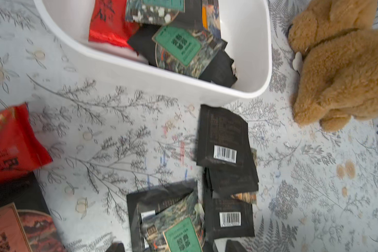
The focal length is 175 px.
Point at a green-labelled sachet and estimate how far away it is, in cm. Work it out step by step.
Position in the image: (183, 243)
Edge pixels: (169, 249), (198, 239)
Size in the image = √((198 − 169)² + (249 − 239)²) = 31 px
Actual size ≈ 3.8 cm
Distance from the camera = focal length × actual size ÷ size in the image = 175 × 3.8 ÷ 31 = 21.5 cm
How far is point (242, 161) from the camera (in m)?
0.248
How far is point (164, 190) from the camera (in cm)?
21.2
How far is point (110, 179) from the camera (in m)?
0.192
